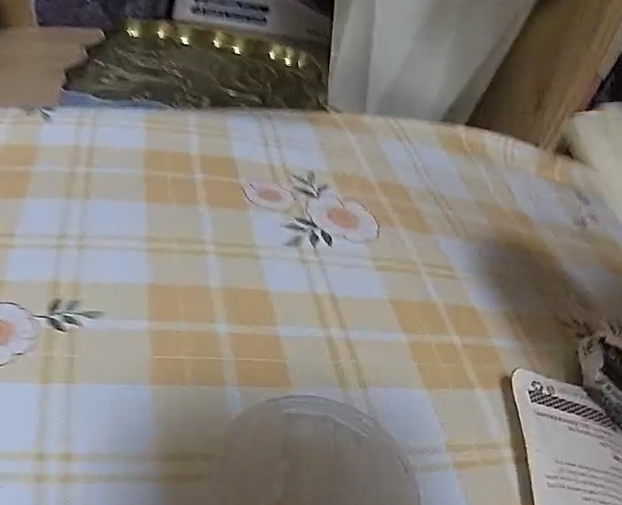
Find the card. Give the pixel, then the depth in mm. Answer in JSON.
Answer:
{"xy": [582, 489], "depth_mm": 180}

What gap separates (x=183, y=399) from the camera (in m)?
0.173

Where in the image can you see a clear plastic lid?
[315, 489]

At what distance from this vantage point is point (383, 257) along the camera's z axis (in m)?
0.272

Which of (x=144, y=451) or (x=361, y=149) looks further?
(x=361, y=149)

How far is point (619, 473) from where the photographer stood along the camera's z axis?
0.197 metres

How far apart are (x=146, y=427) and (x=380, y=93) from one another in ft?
1.130

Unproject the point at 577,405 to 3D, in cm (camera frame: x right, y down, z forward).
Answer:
(11.7, 5.9, 21.6)

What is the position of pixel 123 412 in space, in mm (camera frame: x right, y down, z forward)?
(-59, 49, 162)

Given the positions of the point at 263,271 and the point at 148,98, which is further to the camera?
the point at 148,98

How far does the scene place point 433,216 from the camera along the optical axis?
0.322 metres

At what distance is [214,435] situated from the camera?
6.54 inches

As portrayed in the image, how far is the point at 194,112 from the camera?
324mm

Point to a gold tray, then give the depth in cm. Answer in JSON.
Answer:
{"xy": [201, 65], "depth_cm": 47.7}

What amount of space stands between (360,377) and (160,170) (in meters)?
0.146

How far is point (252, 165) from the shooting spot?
11.90 inches

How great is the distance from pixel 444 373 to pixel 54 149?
218mm

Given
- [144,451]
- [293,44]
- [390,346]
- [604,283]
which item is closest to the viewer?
[144,451]

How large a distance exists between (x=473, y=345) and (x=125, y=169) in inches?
7.31

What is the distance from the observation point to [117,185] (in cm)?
25.3
